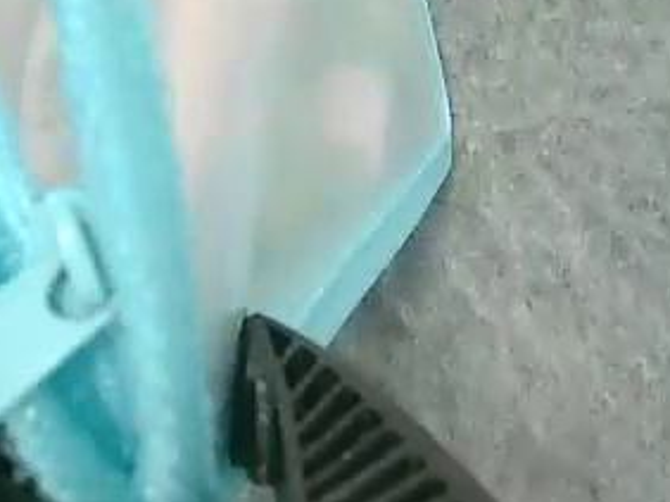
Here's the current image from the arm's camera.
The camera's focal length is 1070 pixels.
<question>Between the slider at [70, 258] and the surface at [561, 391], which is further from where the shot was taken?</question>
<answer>The surface at [561, 391] is deeper.</answer>
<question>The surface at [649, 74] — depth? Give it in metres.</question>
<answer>Around 0.312 m.</answer>
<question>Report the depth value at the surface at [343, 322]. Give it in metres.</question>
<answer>Maybe 0.256 m.</answer>
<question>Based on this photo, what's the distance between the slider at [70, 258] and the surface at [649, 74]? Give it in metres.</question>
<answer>Estimated: 0.256 m.</answer>
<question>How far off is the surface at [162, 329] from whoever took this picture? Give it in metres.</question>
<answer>Depth: 0.091 m.</answer>
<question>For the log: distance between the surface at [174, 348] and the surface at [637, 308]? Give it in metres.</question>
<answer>That's roughly 0.215 m.</answer>
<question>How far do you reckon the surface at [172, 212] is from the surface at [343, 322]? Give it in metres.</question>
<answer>The distance is about 0.166 m.</answer>
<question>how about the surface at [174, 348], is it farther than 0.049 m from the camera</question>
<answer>Yes</answer>
